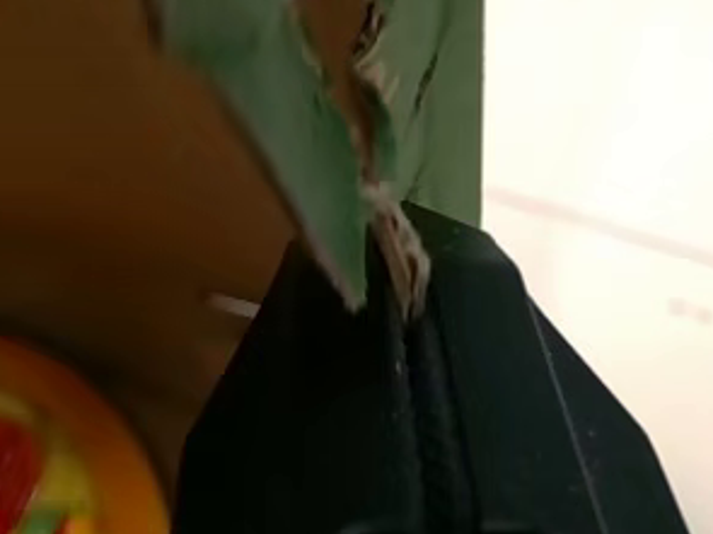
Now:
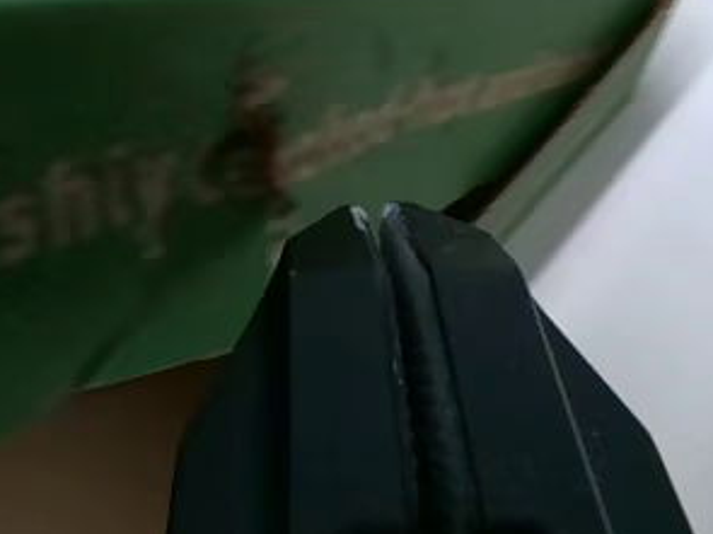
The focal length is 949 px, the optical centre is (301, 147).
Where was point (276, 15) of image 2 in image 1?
moved
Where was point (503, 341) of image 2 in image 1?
on the gripper
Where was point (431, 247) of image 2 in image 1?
on the gripper
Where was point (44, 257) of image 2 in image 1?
on the gripper
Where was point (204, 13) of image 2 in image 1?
moved
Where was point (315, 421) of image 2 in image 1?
on the gripper
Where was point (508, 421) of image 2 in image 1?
on the gripper
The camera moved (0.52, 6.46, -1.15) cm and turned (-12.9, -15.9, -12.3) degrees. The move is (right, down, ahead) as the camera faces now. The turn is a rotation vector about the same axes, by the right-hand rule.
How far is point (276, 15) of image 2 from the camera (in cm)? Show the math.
Same point in image 1: it moved, so can't triangulate
Depth by eye ~ 9.2 cm
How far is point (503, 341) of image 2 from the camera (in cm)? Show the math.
Same point in image 1: it moves with the camera, so can't triangulate
Depth by eye ~ 7.0 cm
